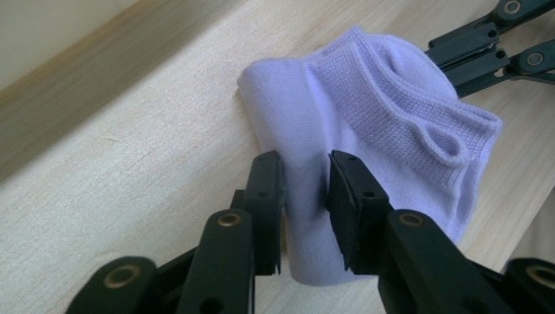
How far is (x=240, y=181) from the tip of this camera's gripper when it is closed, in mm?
27

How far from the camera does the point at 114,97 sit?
0.367 ft

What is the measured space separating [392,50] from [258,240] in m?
0.090

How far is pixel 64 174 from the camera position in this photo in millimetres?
105

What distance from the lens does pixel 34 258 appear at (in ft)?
0.328

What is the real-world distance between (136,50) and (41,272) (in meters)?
0.090

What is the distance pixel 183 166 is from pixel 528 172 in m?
0.193

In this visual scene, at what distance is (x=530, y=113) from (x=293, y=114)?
0.167 meters

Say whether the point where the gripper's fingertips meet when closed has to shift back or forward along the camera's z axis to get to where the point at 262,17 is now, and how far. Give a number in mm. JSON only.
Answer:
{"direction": "forward", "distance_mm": 18}

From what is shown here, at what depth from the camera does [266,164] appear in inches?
3.46

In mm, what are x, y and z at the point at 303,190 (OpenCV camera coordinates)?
(8, 11, 95)

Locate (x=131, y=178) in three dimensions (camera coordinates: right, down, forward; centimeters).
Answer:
(-5.7, 0.8, 11.1)

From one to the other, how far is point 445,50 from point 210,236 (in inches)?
4.72

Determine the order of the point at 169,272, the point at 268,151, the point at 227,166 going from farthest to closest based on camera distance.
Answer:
the point at 227,166
the point at 268,151
the point at 169,272

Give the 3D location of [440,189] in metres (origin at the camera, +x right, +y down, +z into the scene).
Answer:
(0.064, 0.013, 0.112)

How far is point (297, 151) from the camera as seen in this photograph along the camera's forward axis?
0.310ft

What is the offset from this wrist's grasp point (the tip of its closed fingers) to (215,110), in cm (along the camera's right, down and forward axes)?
(-3.6, -2.8, 0.9)

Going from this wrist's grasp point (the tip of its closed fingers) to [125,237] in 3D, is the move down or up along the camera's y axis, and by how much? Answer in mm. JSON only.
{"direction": "down", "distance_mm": 23}

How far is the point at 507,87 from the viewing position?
0.168 metres

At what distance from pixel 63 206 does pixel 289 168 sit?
8.5cm

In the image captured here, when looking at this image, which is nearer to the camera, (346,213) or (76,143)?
(346,213)

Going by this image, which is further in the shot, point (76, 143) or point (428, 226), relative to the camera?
point (76, 143)

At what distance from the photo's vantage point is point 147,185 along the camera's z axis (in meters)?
0.112

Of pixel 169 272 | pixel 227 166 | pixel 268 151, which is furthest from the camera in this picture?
pixel 227 166

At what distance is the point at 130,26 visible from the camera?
0.116 meters

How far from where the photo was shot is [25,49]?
9.0cm

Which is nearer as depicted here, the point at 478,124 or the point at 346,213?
the point at 346,213
